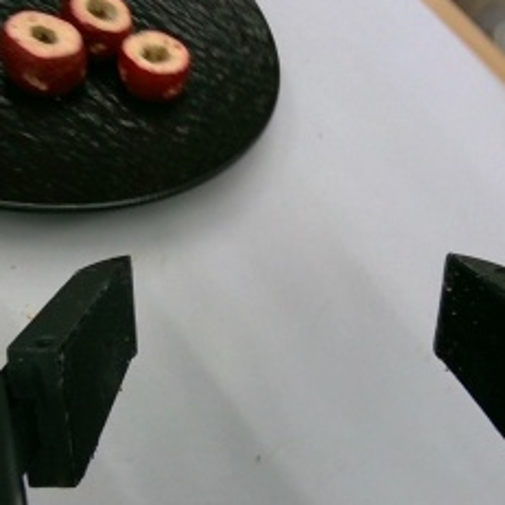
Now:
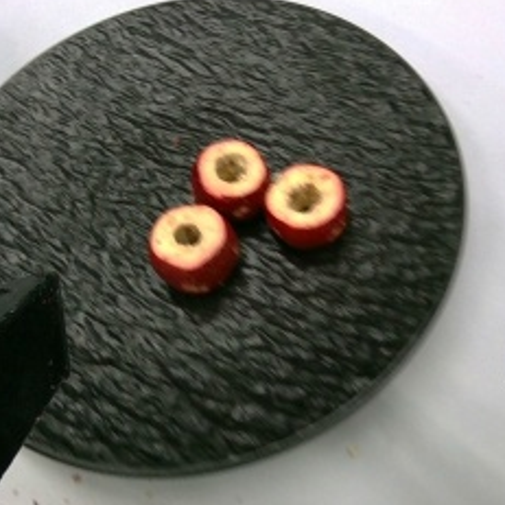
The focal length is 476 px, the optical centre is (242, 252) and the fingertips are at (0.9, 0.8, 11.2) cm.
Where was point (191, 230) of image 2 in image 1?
[48, 34]
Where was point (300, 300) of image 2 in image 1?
[123, 131]
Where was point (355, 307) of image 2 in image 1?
[168, 147]
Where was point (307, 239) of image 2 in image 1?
[147, 84]
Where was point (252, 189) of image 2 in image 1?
[114, 30]
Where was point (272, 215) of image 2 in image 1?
[124, 54]
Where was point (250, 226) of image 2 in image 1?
[99, 70]
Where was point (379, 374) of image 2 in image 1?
[170, 189]
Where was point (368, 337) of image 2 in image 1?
[171, 165]
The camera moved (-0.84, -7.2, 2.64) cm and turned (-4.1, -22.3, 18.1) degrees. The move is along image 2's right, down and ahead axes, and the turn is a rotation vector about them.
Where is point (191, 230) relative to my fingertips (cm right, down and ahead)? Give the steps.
Same point in image 1: (48, 34)
Lens distortion: small
Without the rotation = (48, 34) rotated by (4.1, 22.3, -18.1) degrees = (180, 55)
Disparity in y = 55 - 230 = -175 px
Pixels from centre = 55 - 252 = -197 px
Depth = (focal length · move down - pixels from centre · move ahead) / disparity = (476 · (-7.2) - (-197) · 2.64) / (-175) = (-3427.2 - (-520.08)) / (-175) = -2907.12 / (-175) = 16.6 cm
Right of the camera = (x - centre x) · depth / focal length = (191 - 242) · 16.6 / 476 = -1.8 cm
Down from the camera = (y - centre y) · depth / focal length = (230 - 252) · 16.6 / 476 = -0.8 cm
From the fingertips = (right, down, depth) - fingertips = (-1.8, -0.8, 16.6) - (0.9, 0.8, 11.2) = (-2.7, -1.6, 5.4) cm
If I closed now, would that point be between the fingertips? no
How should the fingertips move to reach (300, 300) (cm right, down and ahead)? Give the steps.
Same point in image 1: (123, 131)
Lens distortion: small
Without the rotation = (123, 131) rotated by (4.1, 22.3, -18.1) degrees = (271, 113)
Disparity in y = 113 - 300 = -187 px
Pixels from centre = 113 - 252 = -139 px
Depth = (focal length · move down - pixels from centre · move ahead) / disparity = (476 · (-7.2) - (-139) · 2.64) / (-187) = (-3427.2 - (-366.96)) / (-187) = -3060.24 / (-187) = 16.4 cm
Right of the camera = (x - centre x) · depth / focal length = (300 - 242) · 16.4 / 476 = 2.0 cm
Down from the camera = (y - centre y) · depth / focal length = (300 - 252) · 16.4 / 476 = 1.7 cm
From the fingertips = (right, down, depth) - fingertips = (2.0, 1.7, 16.4) - (0.9, 0.8, 11.2) = (1.1, 0.9, 5.2) cm
If I closed now, would that point be between the fingertips? no
